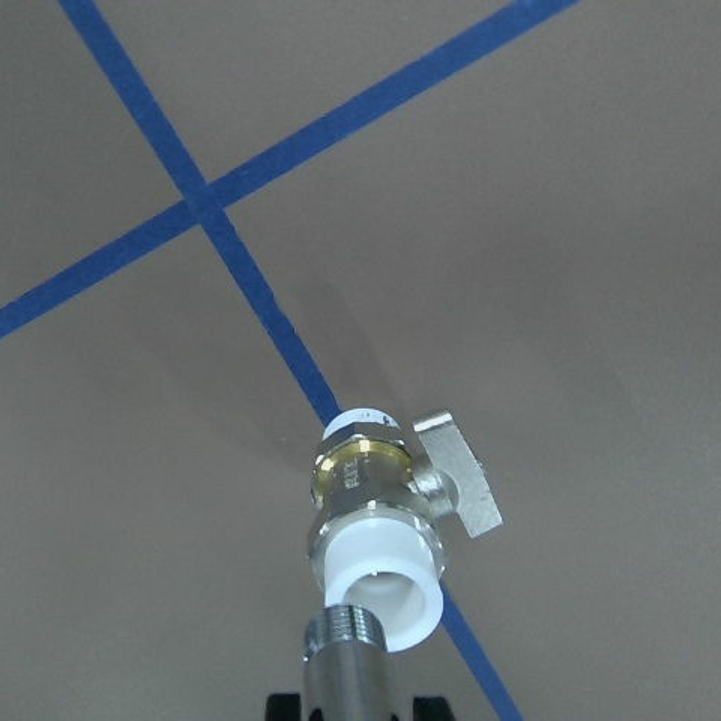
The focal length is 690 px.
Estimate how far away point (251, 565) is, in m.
0.301
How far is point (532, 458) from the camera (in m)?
0.276
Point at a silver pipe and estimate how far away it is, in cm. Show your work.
Position in the image: (347, 667)
Edges: (304, 663), (388, 663)
Size in pixels = 388 - 304 = 84 px
Actual size: about 1.9 cm
Depth = focal length * actual size / size in pixels = 690 * 1.9 / 84 = 15.6 cm
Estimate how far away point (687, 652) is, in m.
0.308
